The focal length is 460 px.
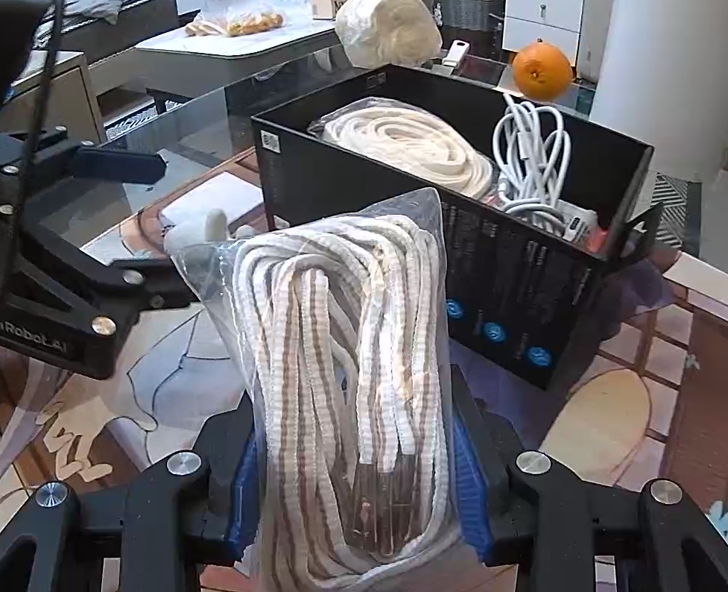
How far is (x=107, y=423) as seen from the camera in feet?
0.566

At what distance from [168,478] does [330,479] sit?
38 mm

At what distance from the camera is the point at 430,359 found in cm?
10.8

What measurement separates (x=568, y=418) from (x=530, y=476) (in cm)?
11.3

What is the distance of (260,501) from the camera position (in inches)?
3.47

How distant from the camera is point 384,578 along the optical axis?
92mm

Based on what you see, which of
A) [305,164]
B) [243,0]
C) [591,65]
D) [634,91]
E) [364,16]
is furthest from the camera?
[591,65]

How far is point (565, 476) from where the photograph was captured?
7.5 centimetres

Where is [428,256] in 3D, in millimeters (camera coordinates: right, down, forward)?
(17, -10, 121)

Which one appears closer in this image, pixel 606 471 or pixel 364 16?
pixel 606 471

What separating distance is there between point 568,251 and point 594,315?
0.093 meters

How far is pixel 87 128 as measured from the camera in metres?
0.627

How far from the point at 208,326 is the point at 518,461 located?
17.0 cm

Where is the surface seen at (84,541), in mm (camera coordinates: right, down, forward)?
(-50, 46, 63)

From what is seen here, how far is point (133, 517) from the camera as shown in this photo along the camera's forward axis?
62 millimetres

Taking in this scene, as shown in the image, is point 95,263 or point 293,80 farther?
point 293,80

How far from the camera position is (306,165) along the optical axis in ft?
0.669

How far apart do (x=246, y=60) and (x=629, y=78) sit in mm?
821

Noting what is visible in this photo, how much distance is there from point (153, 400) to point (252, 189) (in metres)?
0.168

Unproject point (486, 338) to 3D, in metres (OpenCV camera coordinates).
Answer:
(0.052, 0.019, 0.190)

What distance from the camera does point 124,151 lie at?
21.8cm

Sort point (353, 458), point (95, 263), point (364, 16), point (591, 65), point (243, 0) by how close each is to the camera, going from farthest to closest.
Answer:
point (591, 65)
point (243, 0)
point (364, 16)
point (95, 263)
point (353, 458)

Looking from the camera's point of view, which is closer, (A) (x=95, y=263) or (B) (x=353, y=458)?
(B) (x=353, y=458)
